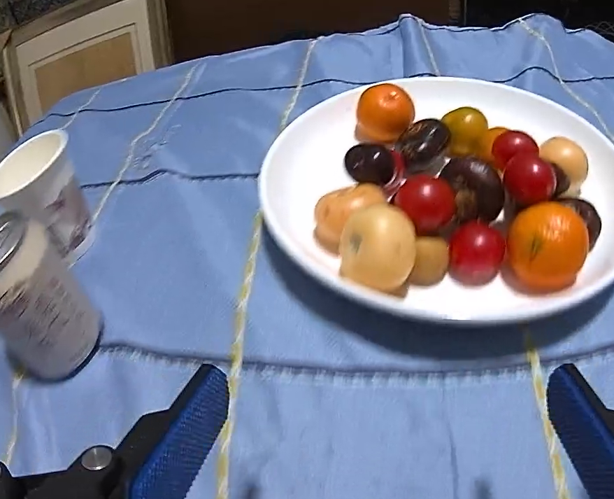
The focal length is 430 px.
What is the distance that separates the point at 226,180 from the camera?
34.2 centimetres

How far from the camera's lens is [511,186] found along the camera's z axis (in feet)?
0.706

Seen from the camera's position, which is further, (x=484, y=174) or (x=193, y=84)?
(x=193, y=84)

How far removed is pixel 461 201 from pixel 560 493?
0.161 metres

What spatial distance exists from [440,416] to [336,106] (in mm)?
254

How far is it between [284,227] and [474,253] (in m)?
0.107

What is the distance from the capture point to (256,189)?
328 millimetres

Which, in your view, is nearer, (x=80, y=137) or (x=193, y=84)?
(x=80, y=137)

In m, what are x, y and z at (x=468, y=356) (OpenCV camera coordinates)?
(0.082, 0.055, 0.204)

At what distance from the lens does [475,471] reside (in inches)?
6.44

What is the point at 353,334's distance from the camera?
0.225m

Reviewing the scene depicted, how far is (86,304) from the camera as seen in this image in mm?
241

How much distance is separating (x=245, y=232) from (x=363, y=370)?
0.131 metres

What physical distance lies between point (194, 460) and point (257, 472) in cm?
10.1

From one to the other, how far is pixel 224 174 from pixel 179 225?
0.063m

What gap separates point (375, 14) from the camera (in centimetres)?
111.8

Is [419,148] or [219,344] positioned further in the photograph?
[419,148]

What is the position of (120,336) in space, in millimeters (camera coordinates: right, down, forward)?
(-119, 53, 249)

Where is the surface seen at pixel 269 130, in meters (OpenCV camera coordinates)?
(-0.037, -0.109, 0.388)

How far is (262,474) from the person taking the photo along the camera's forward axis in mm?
181

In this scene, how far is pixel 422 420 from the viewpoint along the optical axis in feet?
0.610

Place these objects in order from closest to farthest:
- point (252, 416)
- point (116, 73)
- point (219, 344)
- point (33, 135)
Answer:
point (252, 416)
point (219, 344)
point (33, 135)
point (116, 73)

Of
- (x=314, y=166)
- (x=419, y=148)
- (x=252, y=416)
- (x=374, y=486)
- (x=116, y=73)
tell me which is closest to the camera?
(x=374, y=486)
